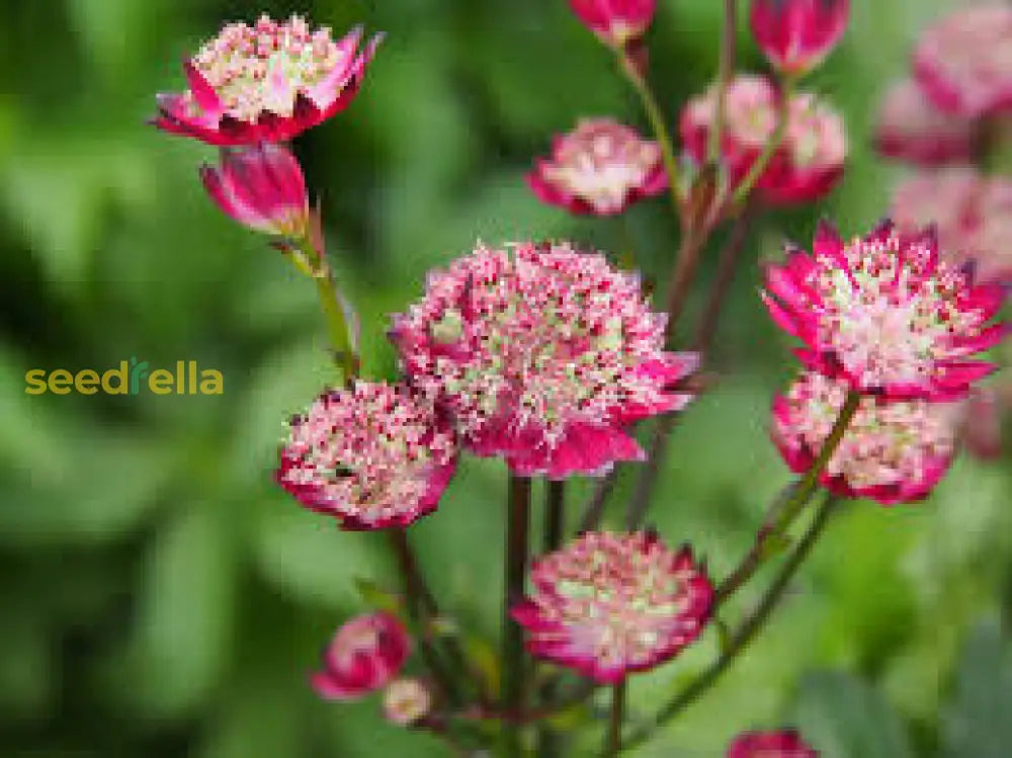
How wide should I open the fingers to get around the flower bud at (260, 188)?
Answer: 1.0 centimeters
